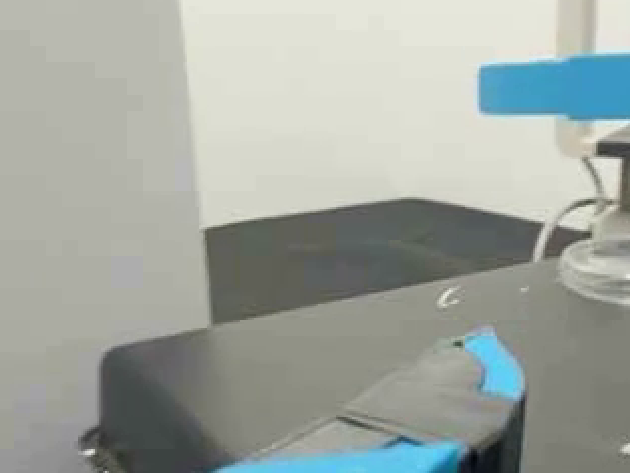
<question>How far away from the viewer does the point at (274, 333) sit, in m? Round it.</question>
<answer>0.4 metres.</answer>
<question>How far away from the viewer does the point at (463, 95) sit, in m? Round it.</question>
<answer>1.3 metres.</answer>
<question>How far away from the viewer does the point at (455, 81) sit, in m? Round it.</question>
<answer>1.3 metres.</answer>
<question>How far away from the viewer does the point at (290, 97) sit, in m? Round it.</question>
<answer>1.3 metres.</answer>
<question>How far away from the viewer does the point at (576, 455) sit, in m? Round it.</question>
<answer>0.3 metres.</answer>
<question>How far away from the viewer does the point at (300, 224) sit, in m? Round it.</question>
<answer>1.2 metres.</answer>
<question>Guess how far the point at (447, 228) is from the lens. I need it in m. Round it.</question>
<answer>1.2 metres.</answer>
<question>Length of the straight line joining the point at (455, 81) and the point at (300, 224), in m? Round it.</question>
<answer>0.3 metres.</answer>
